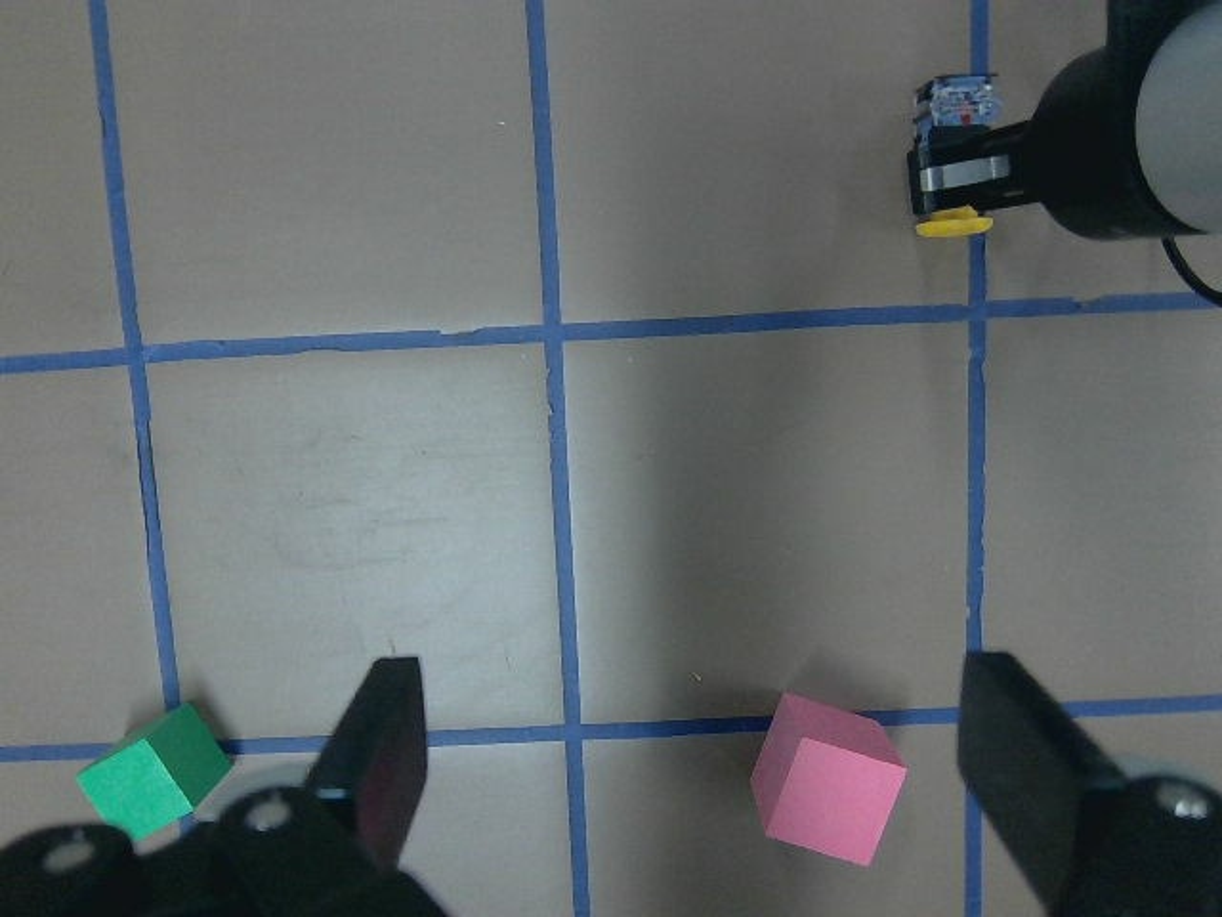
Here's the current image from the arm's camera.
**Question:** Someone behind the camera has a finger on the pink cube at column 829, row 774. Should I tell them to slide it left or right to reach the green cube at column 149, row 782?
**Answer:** left

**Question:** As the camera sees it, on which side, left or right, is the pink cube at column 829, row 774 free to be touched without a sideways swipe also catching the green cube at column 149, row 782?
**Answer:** right

